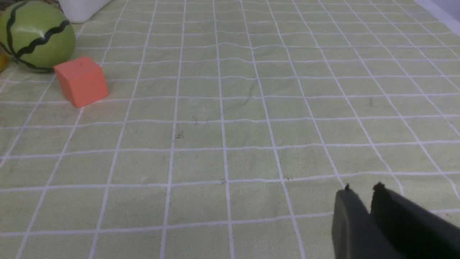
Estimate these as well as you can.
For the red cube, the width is 4.7 centimetres.
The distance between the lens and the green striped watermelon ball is 36.3 centimetres.
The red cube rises 3.8 centimetres from the work surface.
